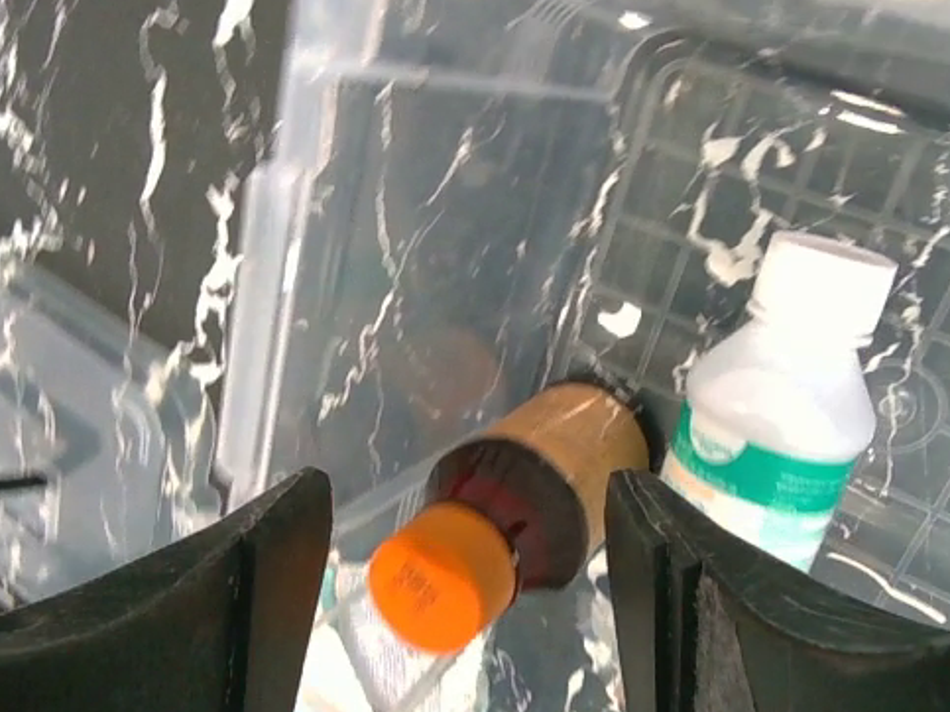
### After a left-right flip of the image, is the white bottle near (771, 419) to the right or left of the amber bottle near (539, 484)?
left

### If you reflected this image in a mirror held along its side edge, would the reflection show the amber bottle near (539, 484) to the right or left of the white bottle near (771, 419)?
right

